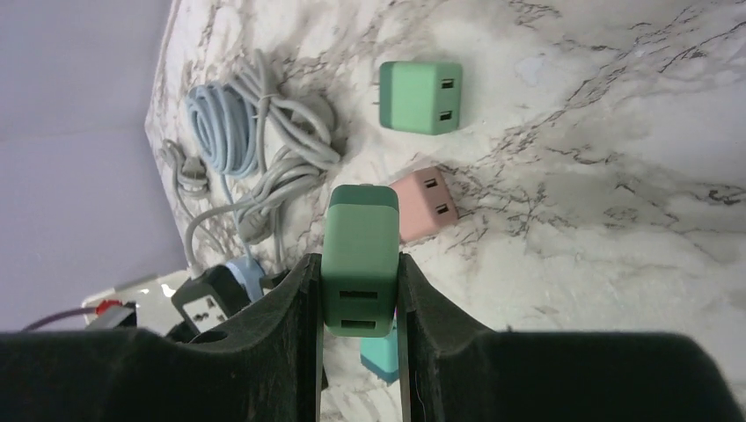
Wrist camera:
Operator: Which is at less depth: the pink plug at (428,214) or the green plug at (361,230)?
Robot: green plug
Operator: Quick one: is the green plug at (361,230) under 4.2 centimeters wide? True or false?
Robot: true
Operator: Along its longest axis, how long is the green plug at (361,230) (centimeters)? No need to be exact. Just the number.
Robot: 5
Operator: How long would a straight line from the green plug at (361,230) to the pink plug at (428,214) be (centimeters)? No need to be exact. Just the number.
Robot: 11
